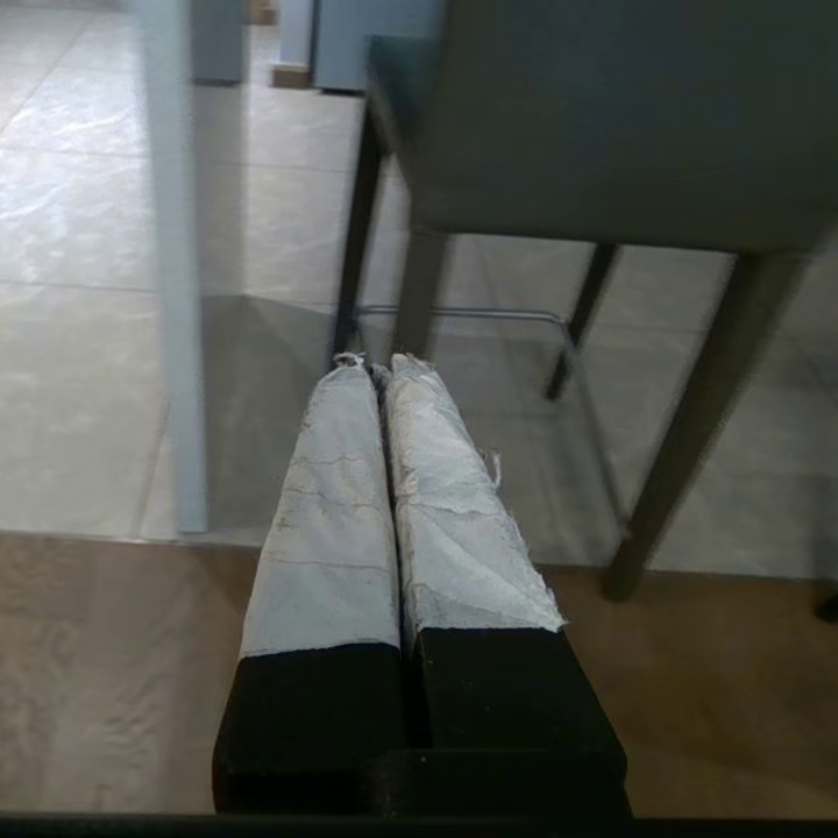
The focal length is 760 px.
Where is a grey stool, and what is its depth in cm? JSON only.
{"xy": [615, 123], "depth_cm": 60.2}
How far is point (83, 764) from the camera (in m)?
0.847
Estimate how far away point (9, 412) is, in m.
1.231
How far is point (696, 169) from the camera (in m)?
0.628
